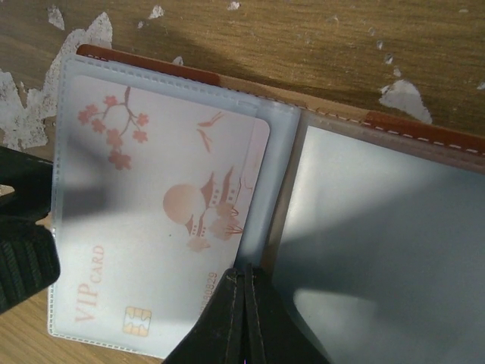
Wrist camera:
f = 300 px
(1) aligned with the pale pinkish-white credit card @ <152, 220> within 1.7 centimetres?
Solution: No
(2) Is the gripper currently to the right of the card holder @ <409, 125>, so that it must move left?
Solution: No
